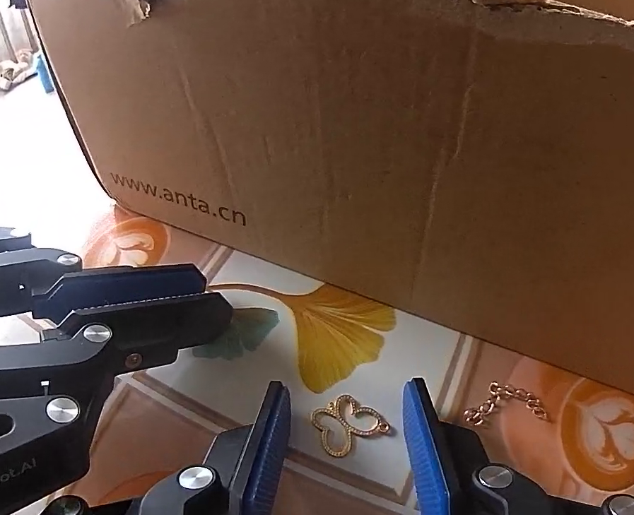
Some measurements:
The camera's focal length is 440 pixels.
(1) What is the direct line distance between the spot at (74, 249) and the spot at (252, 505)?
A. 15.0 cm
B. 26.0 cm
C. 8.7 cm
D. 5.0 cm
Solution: A.
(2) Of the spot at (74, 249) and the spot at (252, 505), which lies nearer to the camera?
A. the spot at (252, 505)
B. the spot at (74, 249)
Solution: A.
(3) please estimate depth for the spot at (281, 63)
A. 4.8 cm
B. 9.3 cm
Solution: B.
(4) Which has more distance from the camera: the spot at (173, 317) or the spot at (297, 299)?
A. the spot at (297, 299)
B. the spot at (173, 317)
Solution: A.
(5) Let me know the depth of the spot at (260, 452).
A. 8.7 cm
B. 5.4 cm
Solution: A.
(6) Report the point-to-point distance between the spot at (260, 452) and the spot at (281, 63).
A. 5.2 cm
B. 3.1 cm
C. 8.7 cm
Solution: C.
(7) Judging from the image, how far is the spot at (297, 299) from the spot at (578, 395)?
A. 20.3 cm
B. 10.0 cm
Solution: B.
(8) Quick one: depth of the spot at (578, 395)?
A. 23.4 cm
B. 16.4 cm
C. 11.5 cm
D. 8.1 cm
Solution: C.
